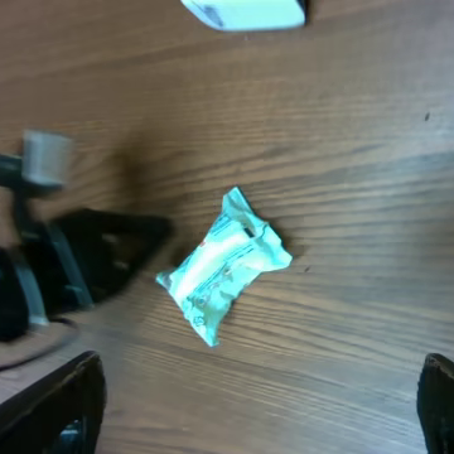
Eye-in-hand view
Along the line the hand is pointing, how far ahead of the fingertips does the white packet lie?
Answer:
225 mm
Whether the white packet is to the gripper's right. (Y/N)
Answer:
N
